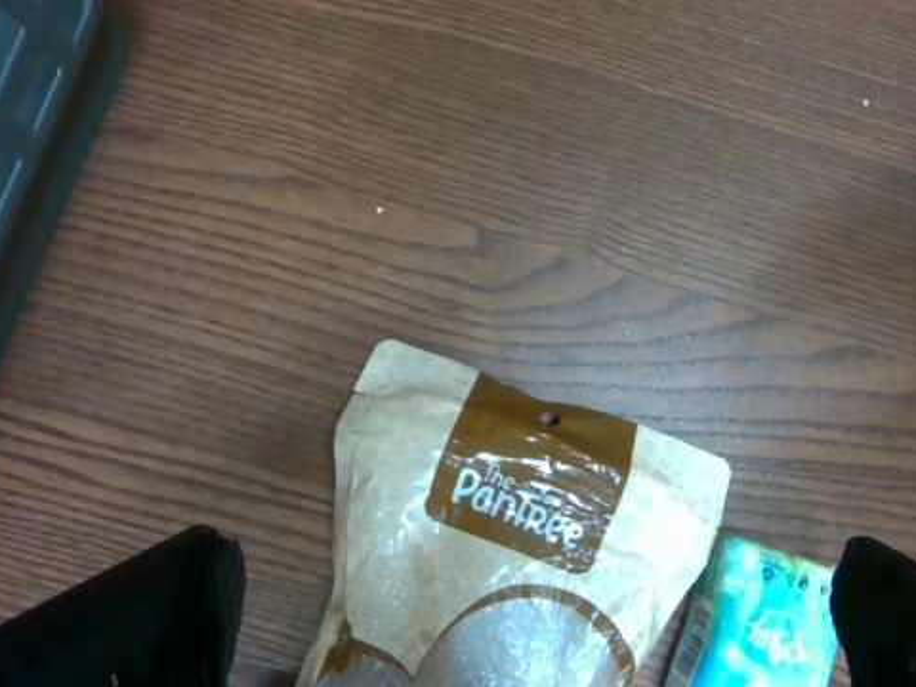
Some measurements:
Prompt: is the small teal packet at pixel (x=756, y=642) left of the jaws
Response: no

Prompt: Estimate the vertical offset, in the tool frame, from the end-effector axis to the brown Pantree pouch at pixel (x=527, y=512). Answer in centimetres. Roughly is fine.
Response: 8 cm down

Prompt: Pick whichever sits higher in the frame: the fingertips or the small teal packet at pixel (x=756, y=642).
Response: the fingertips

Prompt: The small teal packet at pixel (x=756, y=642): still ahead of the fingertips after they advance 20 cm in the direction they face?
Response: no

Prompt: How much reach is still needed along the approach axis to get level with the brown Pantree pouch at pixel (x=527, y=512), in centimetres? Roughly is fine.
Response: 11 cm

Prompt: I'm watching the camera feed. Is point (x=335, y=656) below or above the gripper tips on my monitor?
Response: below

